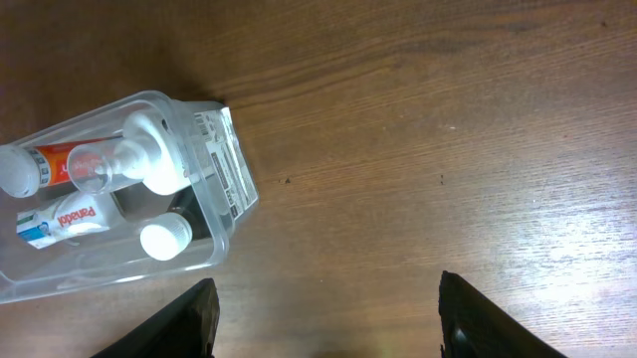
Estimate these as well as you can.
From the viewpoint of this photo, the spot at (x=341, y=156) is 29.7 cm away.
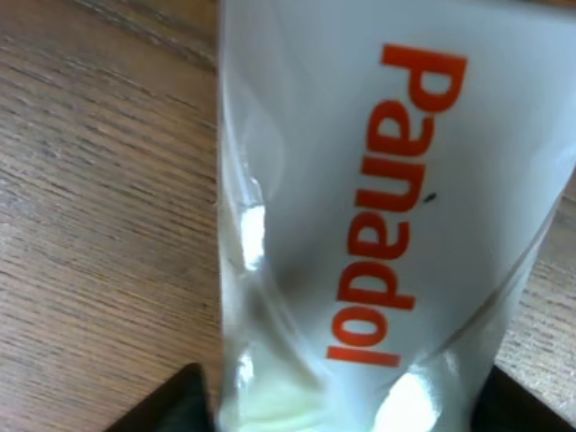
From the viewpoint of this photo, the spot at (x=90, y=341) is 12.2 cm away.
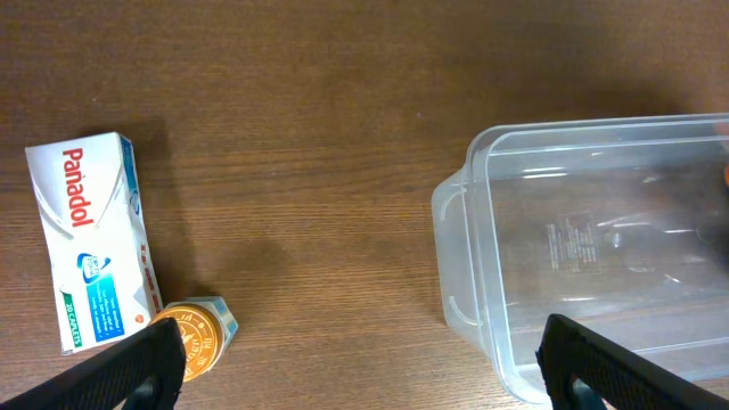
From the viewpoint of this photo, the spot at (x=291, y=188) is 26.2 cm away.
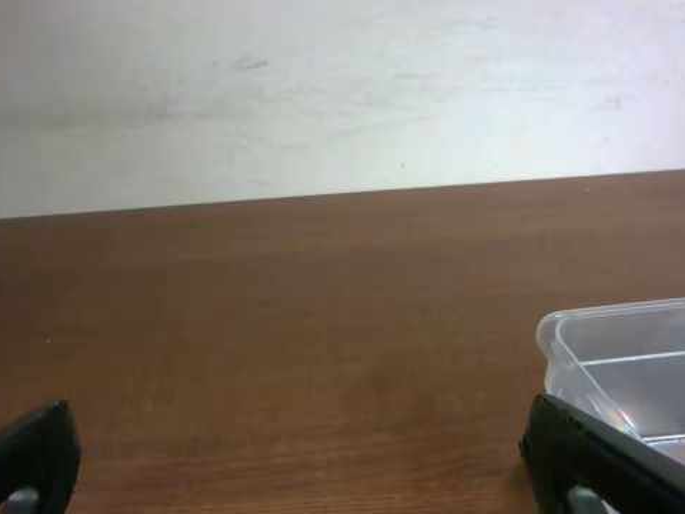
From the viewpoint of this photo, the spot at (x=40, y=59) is 51.1 cm away.
